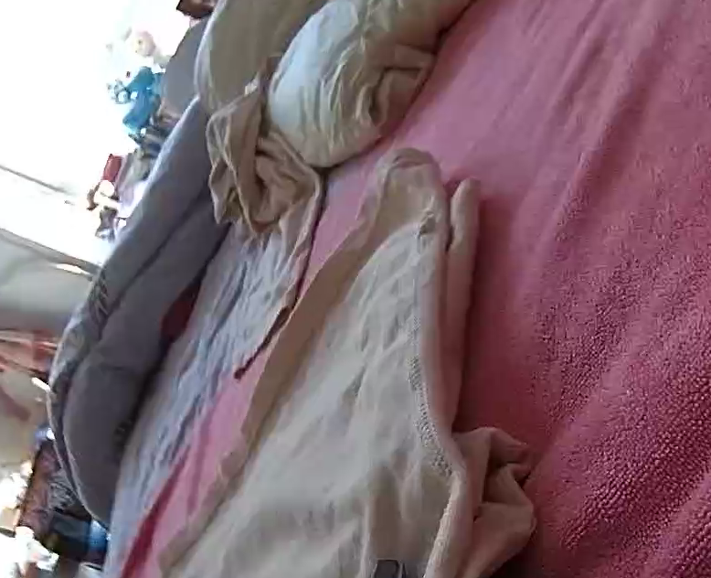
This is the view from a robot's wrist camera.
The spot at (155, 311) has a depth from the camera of 1077mm.
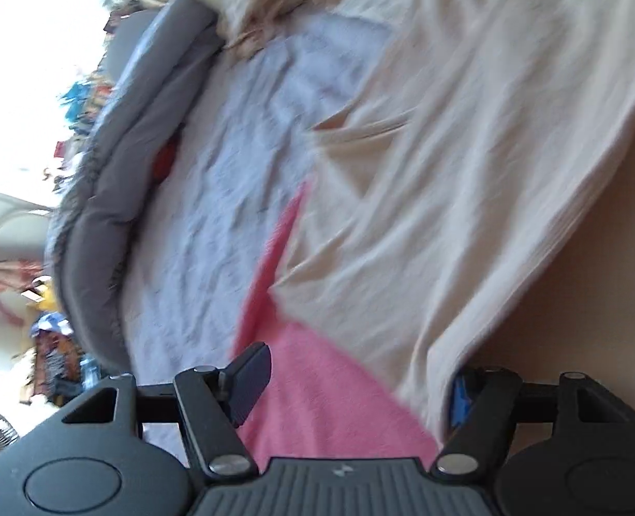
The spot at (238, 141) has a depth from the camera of 417mm.
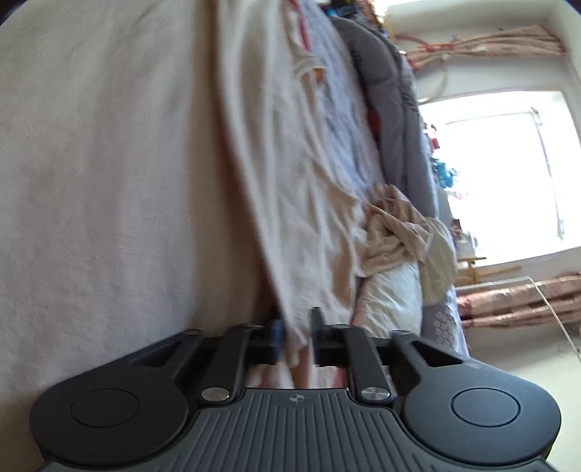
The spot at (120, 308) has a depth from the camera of 71mm.
